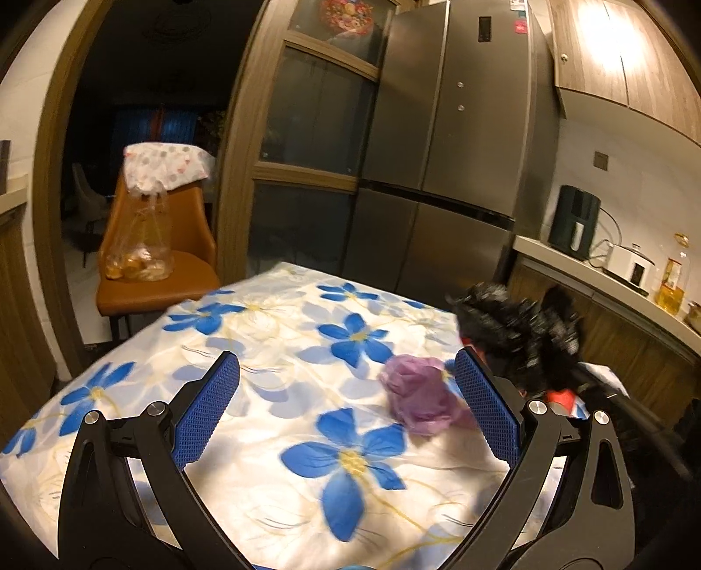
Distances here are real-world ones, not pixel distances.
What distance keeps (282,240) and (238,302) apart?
848 mm

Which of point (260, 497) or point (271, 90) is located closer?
point (260, 497)

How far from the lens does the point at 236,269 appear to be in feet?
3.40

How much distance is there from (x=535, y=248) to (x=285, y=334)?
839mm

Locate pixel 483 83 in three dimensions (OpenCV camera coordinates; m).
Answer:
(0.468, -0.675, 0.644)

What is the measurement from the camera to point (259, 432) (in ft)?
0.53

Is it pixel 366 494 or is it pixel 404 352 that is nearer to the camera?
pixel 366 494

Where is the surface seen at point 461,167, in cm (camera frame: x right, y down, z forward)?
(38.5, -37.6, 78.8)

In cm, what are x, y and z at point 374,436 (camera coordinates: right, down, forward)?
(2.1, 12.4, 18.4)

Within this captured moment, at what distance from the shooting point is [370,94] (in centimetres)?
108.2

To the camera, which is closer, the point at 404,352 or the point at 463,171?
the point at 404,352

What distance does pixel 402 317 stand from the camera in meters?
0.40

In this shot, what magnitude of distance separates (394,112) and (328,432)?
115.9cm

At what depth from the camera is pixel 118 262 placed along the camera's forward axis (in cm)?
61.0

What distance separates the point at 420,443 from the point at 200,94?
3.98m

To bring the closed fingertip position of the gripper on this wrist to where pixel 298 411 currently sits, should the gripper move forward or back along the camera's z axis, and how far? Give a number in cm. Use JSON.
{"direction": "forward", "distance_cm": 6.0}

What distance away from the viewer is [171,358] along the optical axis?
0.20 meters

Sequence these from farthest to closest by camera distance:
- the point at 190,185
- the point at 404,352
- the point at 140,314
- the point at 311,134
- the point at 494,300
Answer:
the point at 311,134
the point at 190,185
the point at 140,314
the point at 404,352
the point at 494,300

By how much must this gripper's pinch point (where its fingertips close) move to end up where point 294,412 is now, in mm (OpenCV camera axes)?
(-41, 70, 59)

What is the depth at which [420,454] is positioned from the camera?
0.17 m

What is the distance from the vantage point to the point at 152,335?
23.4 centimetres

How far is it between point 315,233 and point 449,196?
651mm

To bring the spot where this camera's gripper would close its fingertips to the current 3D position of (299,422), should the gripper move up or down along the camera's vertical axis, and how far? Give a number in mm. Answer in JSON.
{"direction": "down", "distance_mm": 74}

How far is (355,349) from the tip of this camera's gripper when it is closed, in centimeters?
17.0

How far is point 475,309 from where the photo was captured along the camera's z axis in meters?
0.16

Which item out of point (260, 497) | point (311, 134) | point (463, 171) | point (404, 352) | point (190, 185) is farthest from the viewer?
point (311, 134)

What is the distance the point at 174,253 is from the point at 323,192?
2.324 ft
